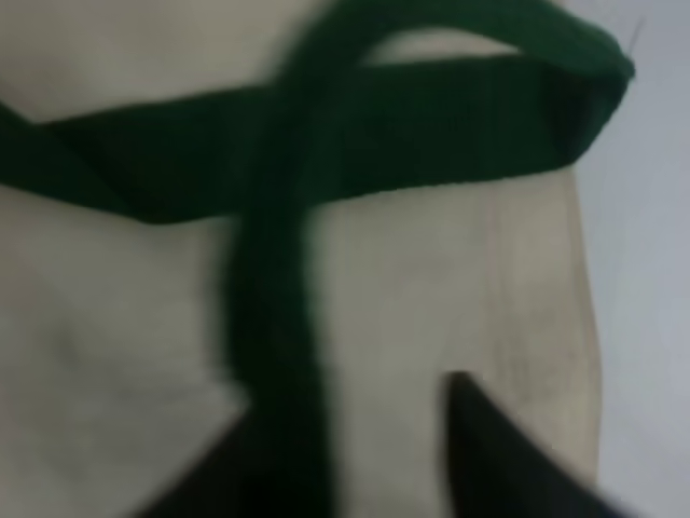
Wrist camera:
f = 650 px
Input: How far into the scene is the surface at (651, 346), counting from the camera?
Output: About 11 inches.
Input: How far into the scene is the surface at (552, 242), counting from the camera?
Output: About 10 inches.
Input: How far into the scene is the surface at (59, 379), counting from the camera?
Output: About 9 inches.
